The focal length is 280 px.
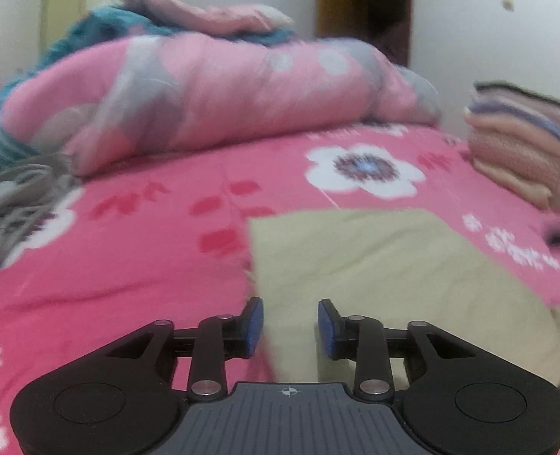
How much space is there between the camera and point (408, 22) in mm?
1592

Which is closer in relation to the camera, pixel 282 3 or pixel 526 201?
pixel 526 201

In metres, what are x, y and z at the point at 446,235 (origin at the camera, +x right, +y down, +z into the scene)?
(0.159, 0.006, 0.241)

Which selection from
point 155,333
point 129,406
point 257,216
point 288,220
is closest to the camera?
point 129,406

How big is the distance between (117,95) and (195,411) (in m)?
0.517

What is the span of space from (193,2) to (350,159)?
87.39 inches

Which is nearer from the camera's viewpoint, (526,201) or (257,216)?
(257,216)

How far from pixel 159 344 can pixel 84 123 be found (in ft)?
1.694

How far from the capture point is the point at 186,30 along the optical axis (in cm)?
55.2

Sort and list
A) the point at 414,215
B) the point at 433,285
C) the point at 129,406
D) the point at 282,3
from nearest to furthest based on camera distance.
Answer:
the point at 129,406, the point at 433,285, the point at 414,215, the point at 282,3

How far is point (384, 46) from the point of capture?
1.936 meters

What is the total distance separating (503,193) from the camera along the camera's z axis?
17.48 inches

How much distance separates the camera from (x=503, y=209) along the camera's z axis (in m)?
0.379

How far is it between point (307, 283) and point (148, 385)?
132mm

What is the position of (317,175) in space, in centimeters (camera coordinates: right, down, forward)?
(5.9, -8.3, 45.2)

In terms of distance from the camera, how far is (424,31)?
1.483 metres

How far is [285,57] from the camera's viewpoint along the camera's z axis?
0.574 metres

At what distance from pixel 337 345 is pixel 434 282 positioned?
0.121 metres

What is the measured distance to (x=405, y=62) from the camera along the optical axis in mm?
1777

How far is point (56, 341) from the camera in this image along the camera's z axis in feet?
0.539

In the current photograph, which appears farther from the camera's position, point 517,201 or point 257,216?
point 517,201

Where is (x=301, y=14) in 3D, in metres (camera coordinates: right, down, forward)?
(0.166, -1.899, 2.022)

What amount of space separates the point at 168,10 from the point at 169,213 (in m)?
0.546
